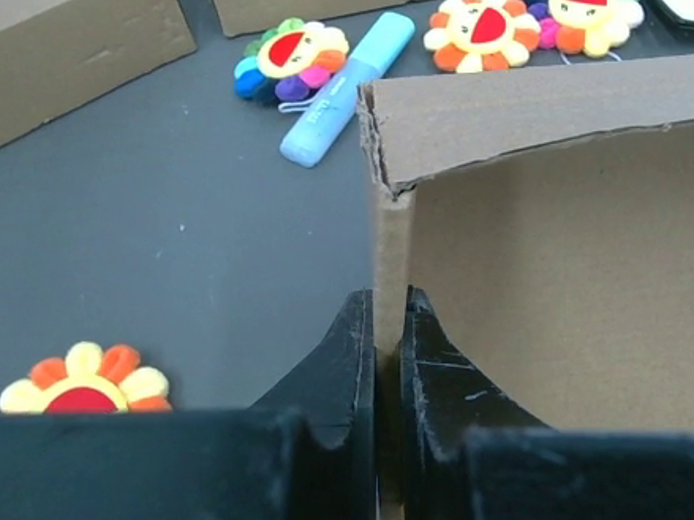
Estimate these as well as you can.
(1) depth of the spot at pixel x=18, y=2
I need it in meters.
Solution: roughly 0.340 m
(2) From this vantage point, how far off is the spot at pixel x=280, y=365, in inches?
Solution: roughly 11.0 in
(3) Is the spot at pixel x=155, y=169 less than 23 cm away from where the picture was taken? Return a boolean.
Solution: false
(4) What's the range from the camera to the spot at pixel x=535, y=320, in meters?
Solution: roughly 0.172 m
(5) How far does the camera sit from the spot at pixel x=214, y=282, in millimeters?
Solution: roughly 306 mm
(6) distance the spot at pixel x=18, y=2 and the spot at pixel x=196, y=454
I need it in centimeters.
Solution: roughly 38.2 cm
